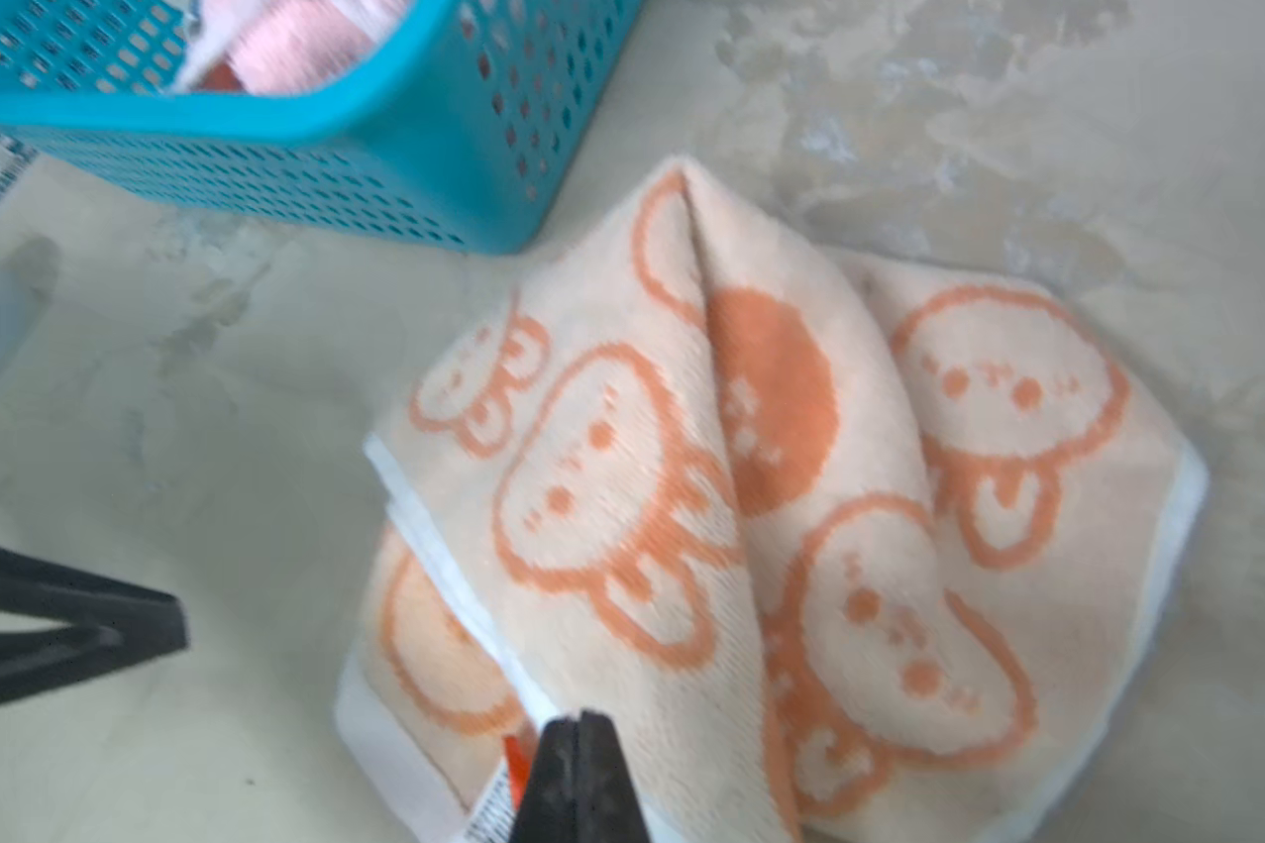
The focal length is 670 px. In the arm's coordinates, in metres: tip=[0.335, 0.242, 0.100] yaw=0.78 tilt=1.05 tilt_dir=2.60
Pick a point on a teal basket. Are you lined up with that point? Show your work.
Teal basket: pixel (425, 149)
Spot straight below the gripper: (640, 771)
Error right in the picture ≈ -0.047 m
Error up in the picture ≈ 0.143 m
Picture right, in the arm's axes = (cos(yaw), sin(yaw)) = (cos(0.78), sin(0.78)) = (0.711, 0.703)
Picture up, in the arm's axes = (-sin(yaw), cos(yaw)) = (-0.703, 0.711)
Move = error right × picture right + error up × picture up = -0.047 × (0.711, 0.703) + 0.143 × (-0.703, 0.711) = (-0.134, 0.069) m
Target = tip + move = (0.335, 0.242) + (-0.134, 0.069) = (0.201, 0.311) m
Distance to move = √((-0.134)² + 0.069²) = 0.151 m
Lined up (within 0.02 m)? 0.151 ≥ 0.02, so no
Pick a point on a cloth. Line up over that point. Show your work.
Cloth: pixel (795, 499)
Spot straight below the gripper: (640, 771)
Error right in the picture ≈ 0.033 m
Error up in the picture ≈ 0.050 m
Picture right, in the arm's axes = (cos(yaw), sin(yaw)) = (cos(0.78), sin(0.78)) = (0.711, 0.703)
Picture up, in the arm's axes = (-sin(yaw), cos(yaw)) = (-0.703, 0.711)
Move = error right × picture right + error up × picture up = 0.033 × (0.711, 0.703) + 0.050 × (-0.703, 0.711) = (-0.012, 0.059) m
Target = tip + move = (0.335, 0.242) + (-0.012, 0.059) = (0.323, 0.301) m
Distance to move = √((-0.012)² + 0.059²) = 0.060 m
Lined up to begin with (within 0.02 m)? 0.060 ≥ 0.02, so no
